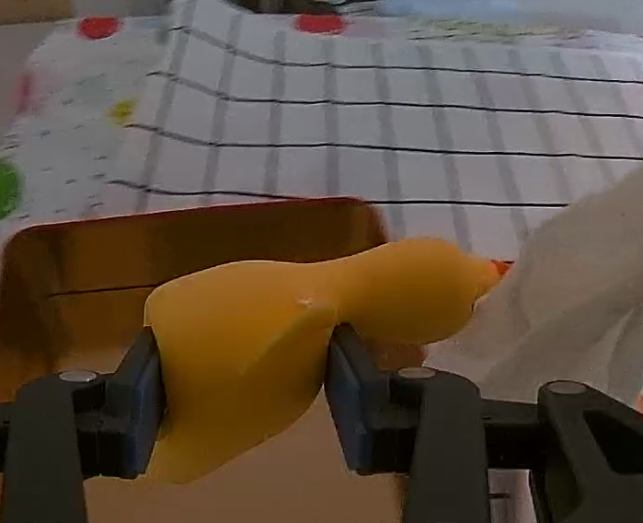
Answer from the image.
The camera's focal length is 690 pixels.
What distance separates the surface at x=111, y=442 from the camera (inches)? about 3.8 inches
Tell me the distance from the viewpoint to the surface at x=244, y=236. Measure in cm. about 33.9 centimeters
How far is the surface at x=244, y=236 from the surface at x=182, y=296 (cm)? about 19.9 centimeters
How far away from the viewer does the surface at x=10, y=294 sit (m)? about 0.300 meters
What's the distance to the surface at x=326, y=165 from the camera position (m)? about 0.440 meters
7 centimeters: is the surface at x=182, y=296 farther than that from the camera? yes
